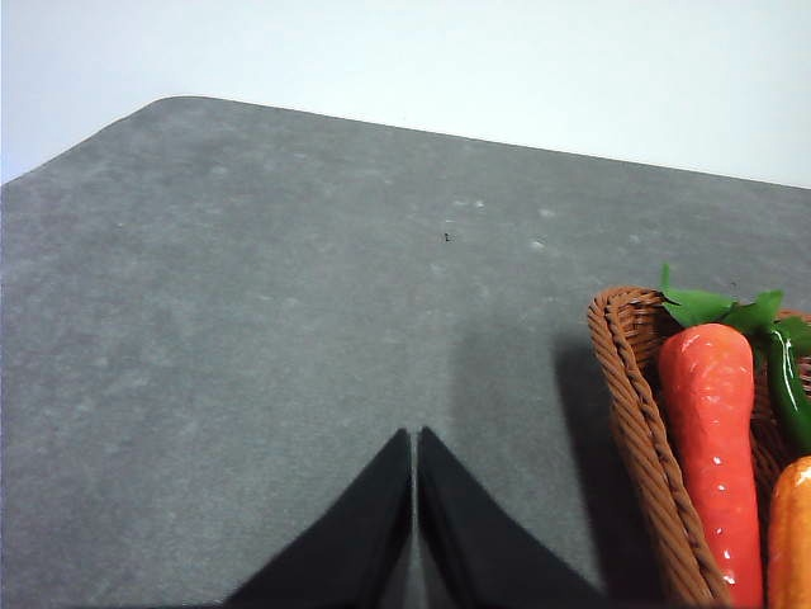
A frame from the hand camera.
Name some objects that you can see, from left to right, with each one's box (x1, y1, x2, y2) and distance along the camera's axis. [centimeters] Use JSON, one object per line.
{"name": "brown wicker basket", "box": [588, 287, 789, 606], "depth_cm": 30.5}
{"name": "red pepper", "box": [659, 324, 763, 608], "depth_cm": 26.3}
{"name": "green chili pepper", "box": [765, 324, 811, 454], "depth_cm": 28.6}

